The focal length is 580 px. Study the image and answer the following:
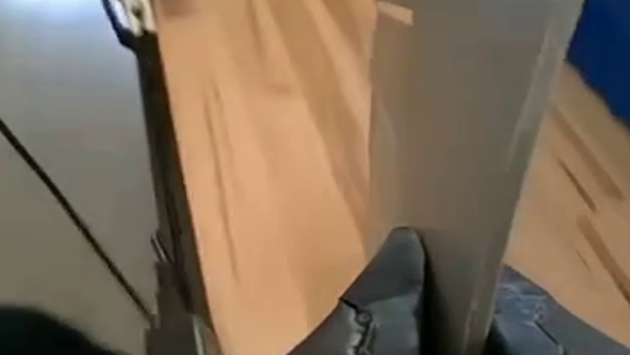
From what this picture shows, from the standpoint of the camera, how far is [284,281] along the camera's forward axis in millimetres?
356

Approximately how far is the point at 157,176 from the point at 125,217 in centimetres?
94.2

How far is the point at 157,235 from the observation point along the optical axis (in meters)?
0.387

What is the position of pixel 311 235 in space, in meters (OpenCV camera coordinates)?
(-0.001, 0.037, 0.374)

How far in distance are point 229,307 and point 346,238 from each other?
83 mm

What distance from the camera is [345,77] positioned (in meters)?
0.463

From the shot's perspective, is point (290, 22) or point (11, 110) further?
point (11, 110)

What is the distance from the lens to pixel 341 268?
35.8 cm

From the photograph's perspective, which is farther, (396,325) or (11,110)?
(11,110)

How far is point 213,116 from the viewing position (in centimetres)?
44.6

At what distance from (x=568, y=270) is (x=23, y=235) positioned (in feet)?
4.090

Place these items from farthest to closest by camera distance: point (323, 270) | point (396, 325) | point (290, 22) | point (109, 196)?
point (109, 196)
point (290, 22)
point (323, 270)
point (396, 325)

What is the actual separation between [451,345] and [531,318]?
0.015 m

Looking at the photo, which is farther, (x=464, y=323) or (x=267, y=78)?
(x=267, y=78)

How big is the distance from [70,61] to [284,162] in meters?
1.422

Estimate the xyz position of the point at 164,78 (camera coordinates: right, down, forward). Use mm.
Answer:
(-120, -80, 474)

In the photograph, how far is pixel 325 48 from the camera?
48.3 centimetres

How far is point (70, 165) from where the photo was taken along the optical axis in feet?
4.615

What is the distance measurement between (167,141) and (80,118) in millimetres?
1176

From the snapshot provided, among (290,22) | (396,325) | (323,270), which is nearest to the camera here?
(396,325)

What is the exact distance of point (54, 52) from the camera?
65.58 inches

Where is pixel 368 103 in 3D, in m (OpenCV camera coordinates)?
(0.042, -0.057, 0.443)

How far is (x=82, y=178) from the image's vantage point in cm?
138.1
